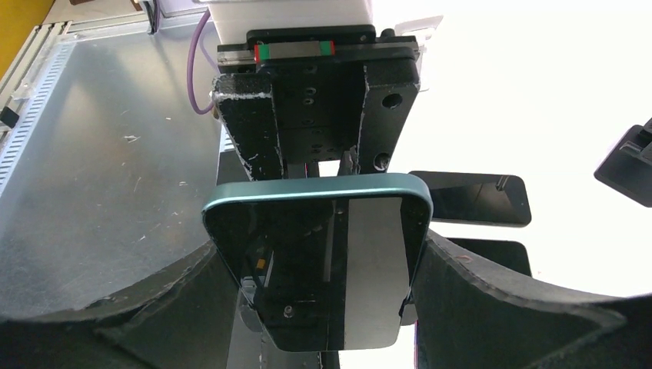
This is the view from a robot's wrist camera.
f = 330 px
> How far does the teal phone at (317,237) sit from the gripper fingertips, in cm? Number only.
3.5
